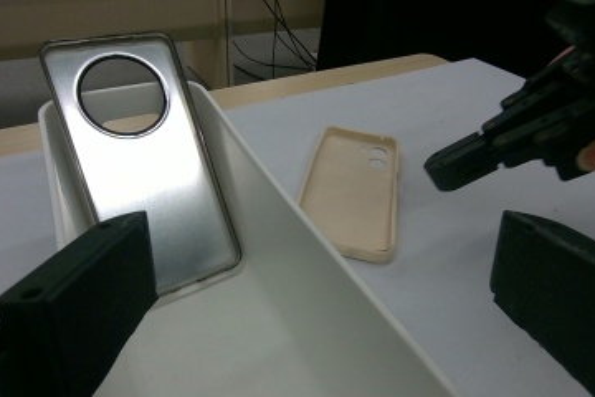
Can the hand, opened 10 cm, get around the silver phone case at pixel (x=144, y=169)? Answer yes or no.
Yes
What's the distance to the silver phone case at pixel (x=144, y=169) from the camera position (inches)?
The camera is 9.1 in from the silver phone case at pixel (x=144, y=169).
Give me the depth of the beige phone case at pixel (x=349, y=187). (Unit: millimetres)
I'd say 329 mm.
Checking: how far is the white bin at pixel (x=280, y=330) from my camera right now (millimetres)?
I'd estimate 214 mm.
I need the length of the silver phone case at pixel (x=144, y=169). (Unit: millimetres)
It's about 165 mm long.
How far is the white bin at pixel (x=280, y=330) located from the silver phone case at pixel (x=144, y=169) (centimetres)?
Estimated: 13.2 cm.
